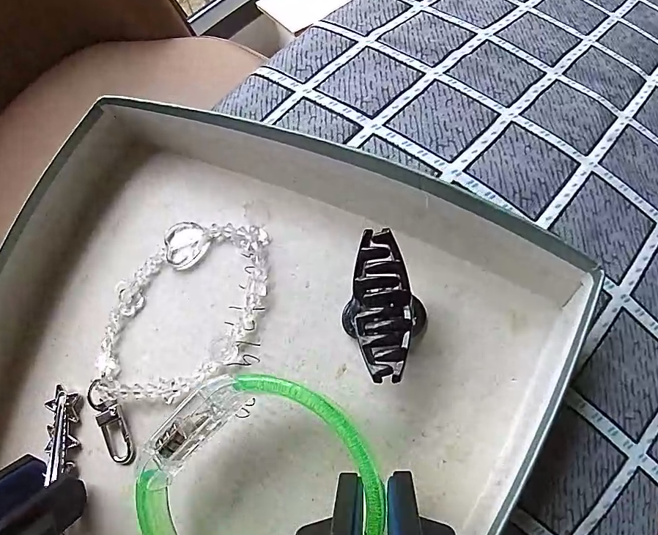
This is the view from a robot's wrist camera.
Prompt: What is the depth value of the tray seen at column 558, row 379?
A. 10.7cm
B. 3.3cm
C. 6.0cm
Response: A. 10.7cm

Prompt: Work out how far the checked cloth seen at column 638, row 182 is from the camera's viewpoint.
A. 9.6cm
B. 15.7cm
Response: B. 15.7cm

Prompt: So how far away from us is the spot at pixel column 257, row 42 in this picture?
A. 95.3cm
B. 328.4cm
C. 217.4cm
D. 143.9cm
Response: A. 95.3cm

